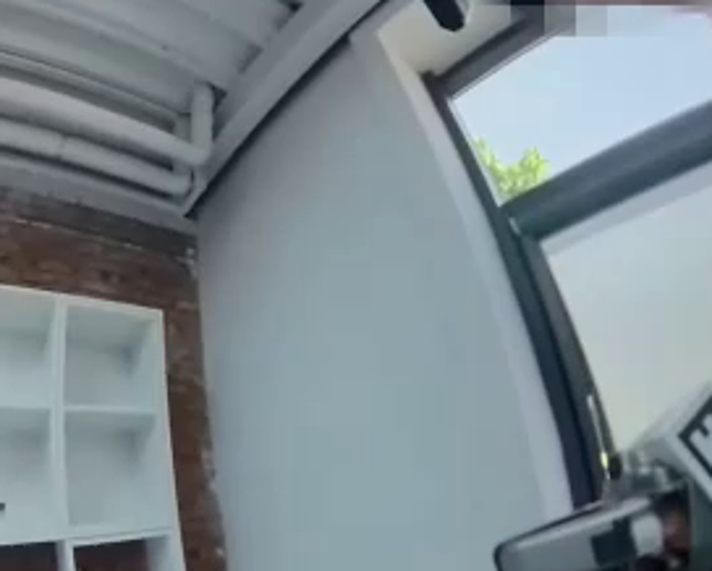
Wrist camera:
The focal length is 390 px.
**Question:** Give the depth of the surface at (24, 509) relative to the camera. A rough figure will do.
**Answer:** 73 centimeters

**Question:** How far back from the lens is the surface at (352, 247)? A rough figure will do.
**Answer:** 113 centimeters

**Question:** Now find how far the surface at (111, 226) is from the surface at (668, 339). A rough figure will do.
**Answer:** 195 centimeters

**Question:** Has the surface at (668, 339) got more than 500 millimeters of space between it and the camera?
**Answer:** yes

